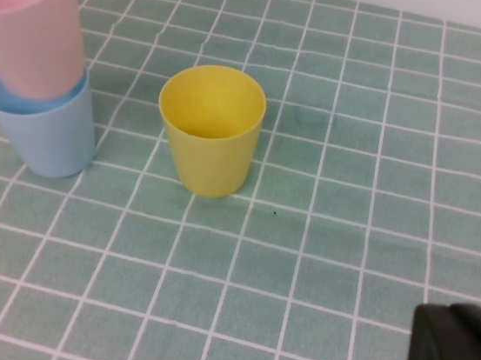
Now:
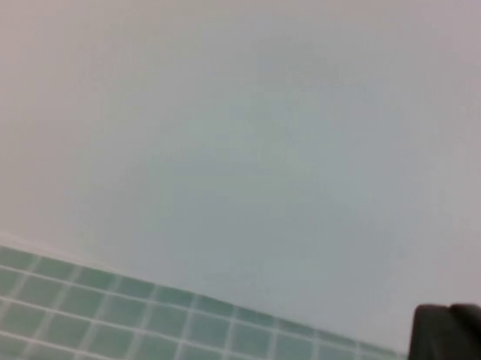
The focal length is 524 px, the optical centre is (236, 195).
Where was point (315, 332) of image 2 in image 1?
[425, 22]
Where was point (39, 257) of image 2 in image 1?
out of view
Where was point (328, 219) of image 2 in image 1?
out of view
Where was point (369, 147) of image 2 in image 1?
out of view
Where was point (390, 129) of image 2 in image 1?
out of view
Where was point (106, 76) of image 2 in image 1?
out of view
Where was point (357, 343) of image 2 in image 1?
[470, 31]
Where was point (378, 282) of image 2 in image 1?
out of view
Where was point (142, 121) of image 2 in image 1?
out of view
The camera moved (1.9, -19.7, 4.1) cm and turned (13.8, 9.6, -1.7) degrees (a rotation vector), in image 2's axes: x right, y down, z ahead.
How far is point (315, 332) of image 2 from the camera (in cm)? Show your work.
Same point in image 1: (425, 22)
Lens distortion: small
Without the rotation = (425, 22) rotated by (-13.8, -9.6, 1.7) degrees = (327, 163)
Parallax in y = 163 - 332 = -169 px
Pixels from centre = 163 - 195 = -32 px
Depth = (focal length · move down - pixels from centre · move ahead) / parallax = (524 · (-19.7) - (-32) · 4.1) / (-169) = (-10322.8 - (-131.2)) / (-169) = -10191.6 / (-169) = 60.3 cm
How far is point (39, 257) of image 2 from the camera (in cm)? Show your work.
Same point in image 1: out of view, so can't triangulate
Estimated depth ≈ 61.5 cm
